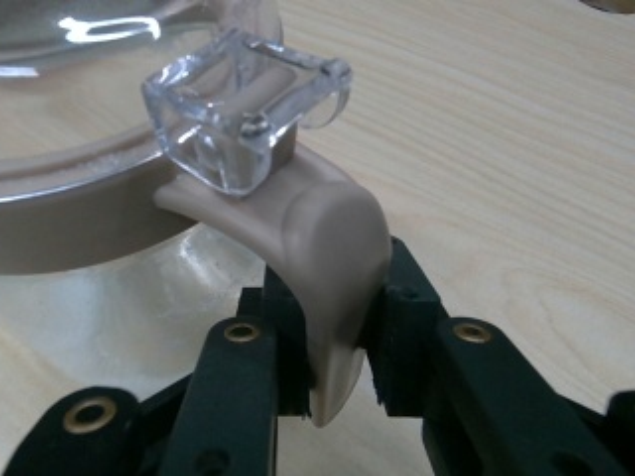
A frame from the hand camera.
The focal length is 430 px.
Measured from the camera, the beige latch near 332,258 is 3.0 in away.
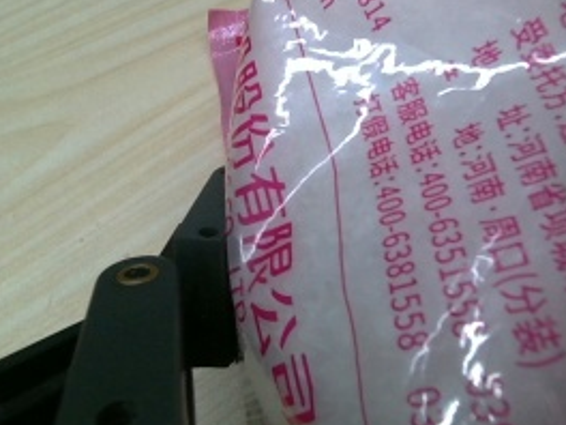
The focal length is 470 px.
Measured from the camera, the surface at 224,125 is 5.3 in away.
